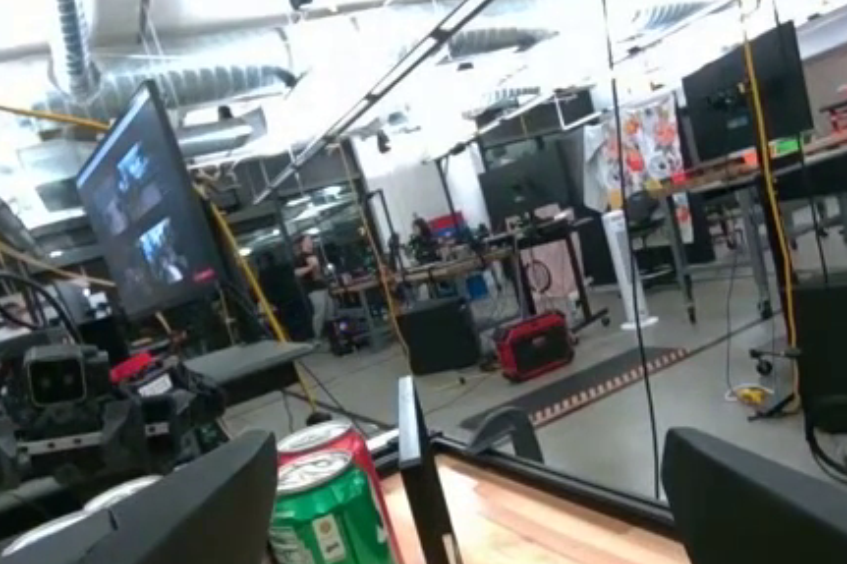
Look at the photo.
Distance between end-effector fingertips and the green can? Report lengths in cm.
25.4 cm
